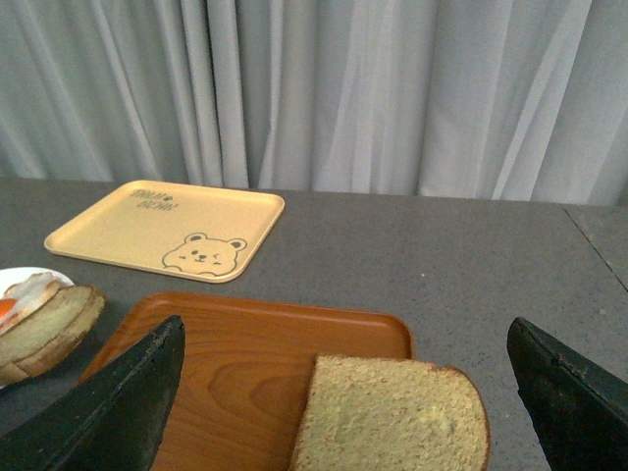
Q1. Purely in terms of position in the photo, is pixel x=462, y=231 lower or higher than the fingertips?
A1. higher

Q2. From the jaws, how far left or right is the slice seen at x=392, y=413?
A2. right 55 mm

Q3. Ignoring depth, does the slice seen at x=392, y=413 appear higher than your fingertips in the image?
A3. no

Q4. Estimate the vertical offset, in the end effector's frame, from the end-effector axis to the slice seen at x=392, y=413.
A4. down 210 mm

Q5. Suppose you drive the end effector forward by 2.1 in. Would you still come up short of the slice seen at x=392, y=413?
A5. yes

